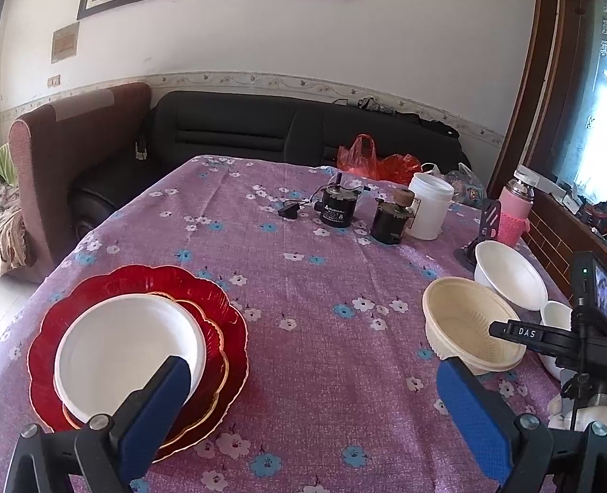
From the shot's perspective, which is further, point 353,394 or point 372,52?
point 372,52

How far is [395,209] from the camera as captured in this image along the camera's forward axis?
484 mm

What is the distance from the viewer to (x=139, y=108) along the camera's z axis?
145.3cm

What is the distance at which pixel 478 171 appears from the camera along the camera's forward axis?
5.676 ft

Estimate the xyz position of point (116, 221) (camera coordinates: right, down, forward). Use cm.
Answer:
(-30.8, -4.8, 40.9)

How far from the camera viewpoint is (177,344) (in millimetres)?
224

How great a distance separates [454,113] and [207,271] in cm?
187.1

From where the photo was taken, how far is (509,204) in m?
0.45

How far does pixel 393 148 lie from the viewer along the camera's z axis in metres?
1.45

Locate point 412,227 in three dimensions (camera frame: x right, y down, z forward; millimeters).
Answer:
(203, -38, 520)

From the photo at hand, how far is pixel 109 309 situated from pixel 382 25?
188.5cm

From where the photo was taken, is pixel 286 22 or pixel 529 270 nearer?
pixel 529 270

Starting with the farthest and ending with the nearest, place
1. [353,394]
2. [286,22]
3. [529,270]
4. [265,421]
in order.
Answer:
[286,22] > [529,270] > [353,394] > [265,421]

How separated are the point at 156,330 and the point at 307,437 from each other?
16.2 cm

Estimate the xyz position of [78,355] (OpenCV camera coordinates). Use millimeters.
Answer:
(-192, 86, 179)

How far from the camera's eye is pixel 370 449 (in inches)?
7.73

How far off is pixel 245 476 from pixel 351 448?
0.294 feet

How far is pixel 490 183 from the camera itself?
5.102ft

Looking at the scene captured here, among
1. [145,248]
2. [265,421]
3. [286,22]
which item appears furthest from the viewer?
[286,22]

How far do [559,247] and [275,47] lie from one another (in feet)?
5.92

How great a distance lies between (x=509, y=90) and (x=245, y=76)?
5.740 ft

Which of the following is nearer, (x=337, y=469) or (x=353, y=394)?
(x=337, y=469)

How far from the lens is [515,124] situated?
1307 millimetres
